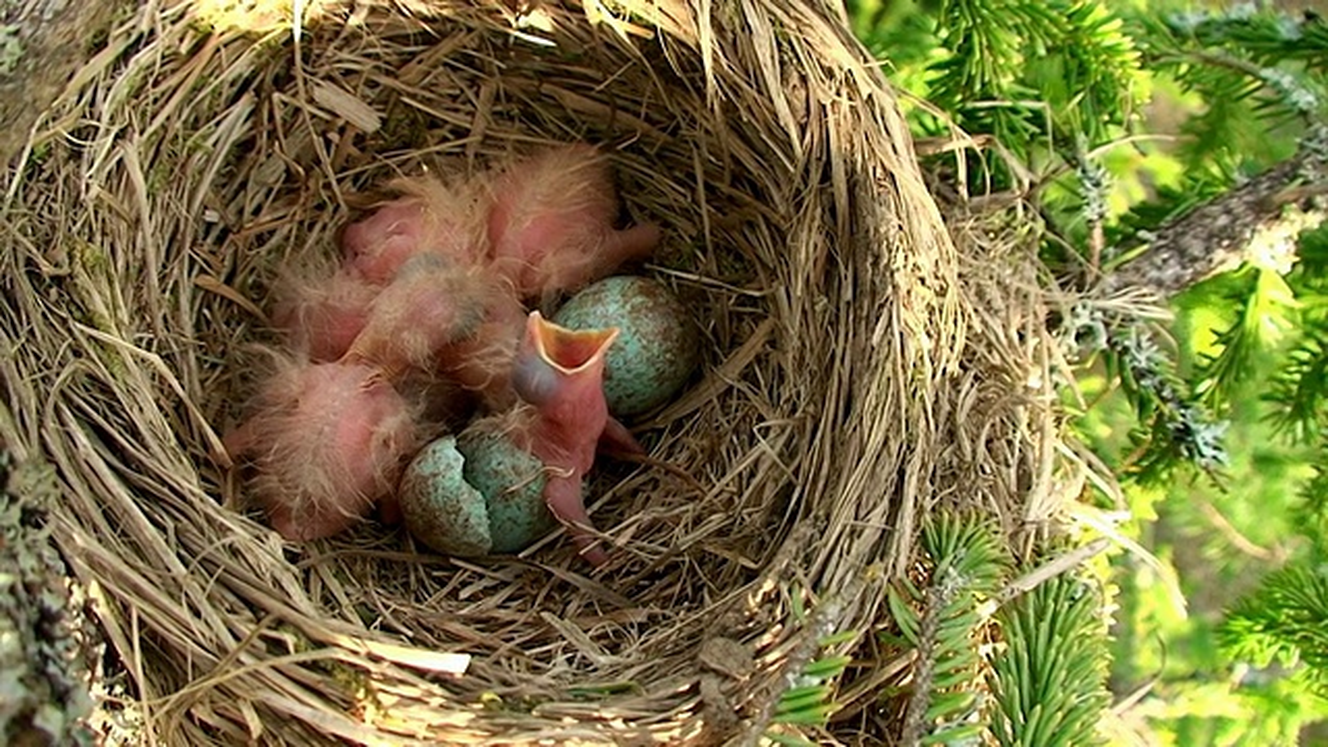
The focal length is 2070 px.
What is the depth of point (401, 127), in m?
0.34
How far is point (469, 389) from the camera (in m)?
0.33
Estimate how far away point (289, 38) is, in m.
0.32
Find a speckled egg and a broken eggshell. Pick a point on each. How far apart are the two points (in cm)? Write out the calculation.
Speckled egg: pixel (638, 341), depth ≈ 32.4 cm
Broken eggshell: pixel (476, 496), depth ≈ 31.4 cm
Difference across the image ≈ 3.4 cm
Depth difference = 32.4 - 31.4 = 1.0 cm
Total distance = √(difference across the image² + depth difference²) = √(3.4² + 1.0²) = 3.5 cm
